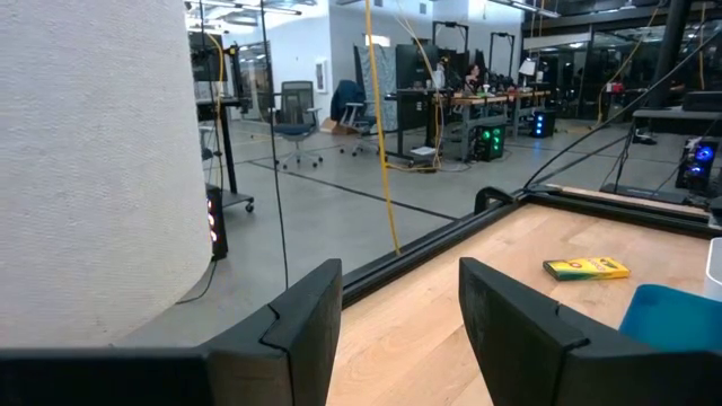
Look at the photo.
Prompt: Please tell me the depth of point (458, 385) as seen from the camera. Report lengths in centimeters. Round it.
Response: I'd say 31 cm.

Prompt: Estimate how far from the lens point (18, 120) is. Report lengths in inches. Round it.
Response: I'd say 4 in.

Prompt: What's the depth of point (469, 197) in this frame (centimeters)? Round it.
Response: It's about 338 cm away.

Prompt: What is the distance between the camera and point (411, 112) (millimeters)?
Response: I'd estimate 4642 mm.

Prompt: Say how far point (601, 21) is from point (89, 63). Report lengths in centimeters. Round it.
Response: I'd say 620 cm.

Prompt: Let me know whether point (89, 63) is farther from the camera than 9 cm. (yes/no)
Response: yes

